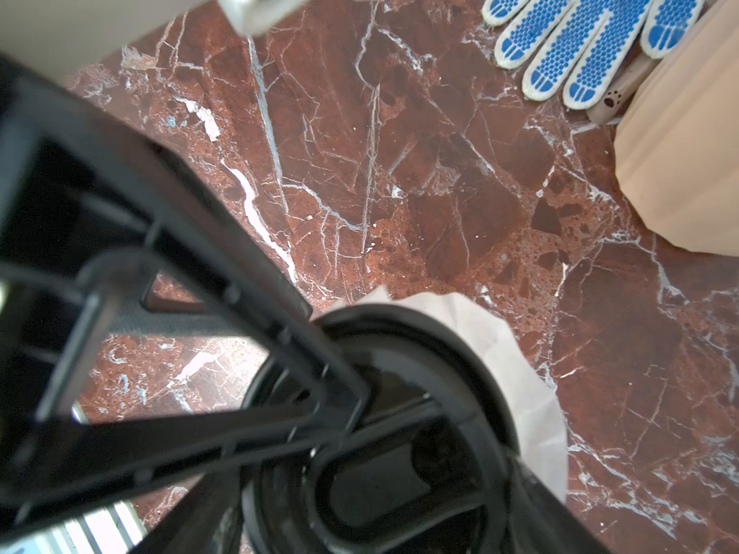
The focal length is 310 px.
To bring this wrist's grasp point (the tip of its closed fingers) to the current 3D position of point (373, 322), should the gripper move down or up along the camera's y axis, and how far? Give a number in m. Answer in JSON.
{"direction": "up", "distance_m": 0.038}

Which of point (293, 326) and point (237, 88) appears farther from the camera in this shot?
point (237, 88)

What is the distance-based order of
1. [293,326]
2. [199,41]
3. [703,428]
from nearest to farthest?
[293,326], [703,428], [199,41]

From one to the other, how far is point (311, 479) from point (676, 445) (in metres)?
0.32

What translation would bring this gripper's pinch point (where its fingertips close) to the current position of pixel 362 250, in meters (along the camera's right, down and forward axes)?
(-0.005, -0.073, 0.178)

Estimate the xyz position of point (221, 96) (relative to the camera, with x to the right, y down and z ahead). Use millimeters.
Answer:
(-137, -156, 286)

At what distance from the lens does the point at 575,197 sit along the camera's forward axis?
26.5 centimetres

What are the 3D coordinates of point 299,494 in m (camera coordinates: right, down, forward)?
(-0.021, 0.060, 0.091)

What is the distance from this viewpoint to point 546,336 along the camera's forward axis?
0.859 ft

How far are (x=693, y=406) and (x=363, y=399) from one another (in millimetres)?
320

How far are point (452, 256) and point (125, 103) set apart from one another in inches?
13.09

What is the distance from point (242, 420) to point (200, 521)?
0.81 inches

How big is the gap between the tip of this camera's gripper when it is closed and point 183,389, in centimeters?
25.1

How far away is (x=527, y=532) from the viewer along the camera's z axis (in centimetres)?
7.2

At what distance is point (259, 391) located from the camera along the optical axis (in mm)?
97

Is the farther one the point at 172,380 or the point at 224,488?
the point at 172,380

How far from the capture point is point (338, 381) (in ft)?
0.26

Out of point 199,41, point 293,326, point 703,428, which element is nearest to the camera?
point 293,326

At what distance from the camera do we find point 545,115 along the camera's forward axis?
0.27m

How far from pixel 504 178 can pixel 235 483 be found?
27.3 cm

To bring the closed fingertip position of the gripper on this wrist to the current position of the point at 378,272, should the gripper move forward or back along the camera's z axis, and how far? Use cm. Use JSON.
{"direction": "forward", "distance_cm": 17.6}

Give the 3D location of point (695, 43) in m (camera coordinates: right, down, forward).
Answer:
(0.190, -0.127, 0.185)

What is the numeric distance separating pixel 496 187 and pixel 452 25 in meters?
0.14

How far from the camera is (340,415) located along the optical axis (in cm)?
8.4

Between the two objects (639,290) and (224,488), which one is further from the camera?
(639,290)

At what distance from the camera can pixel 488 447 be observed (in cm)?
7.6

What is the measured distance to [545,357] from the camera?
0.26 m
